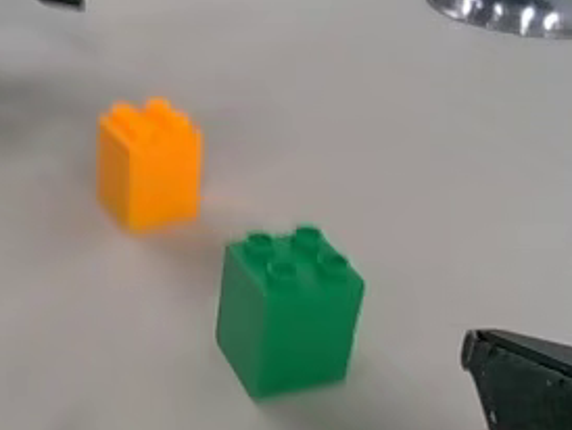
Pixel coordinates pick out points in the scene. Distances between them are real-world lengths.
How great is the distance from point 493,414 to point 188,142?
22.9 centimetres

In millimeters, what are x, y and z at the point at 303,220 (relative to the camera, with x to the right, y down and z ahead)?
(7, 2, 342)

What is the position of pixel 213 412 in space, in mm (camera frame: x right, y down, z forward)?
(-21, 58, 237)

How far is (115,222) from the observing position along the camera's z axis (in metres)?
0.325

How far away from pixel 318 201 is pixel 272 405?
13.3 cm

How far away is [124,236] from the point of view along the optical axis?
1.036ft

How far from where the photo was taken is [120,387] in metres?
0.241

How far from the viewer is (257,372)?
0.240 meters

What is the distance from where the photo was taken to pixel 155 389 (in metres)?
0.242

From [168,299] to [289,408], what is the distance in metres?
0.064

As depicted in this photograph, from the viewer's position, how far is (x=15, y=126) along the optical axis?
389mm

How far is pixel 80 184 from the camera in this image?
1.145ft

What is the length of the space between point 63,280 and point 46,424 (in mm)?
73

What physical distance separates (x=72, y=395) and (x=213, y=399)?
42 millimetres

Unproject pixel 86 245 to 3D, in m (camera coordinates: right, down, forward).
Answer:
(-0.076, 0.011, 0.308)

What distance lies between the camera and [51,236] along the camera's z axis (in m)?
0.310

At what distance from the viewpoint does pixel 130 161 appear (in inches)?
12.06
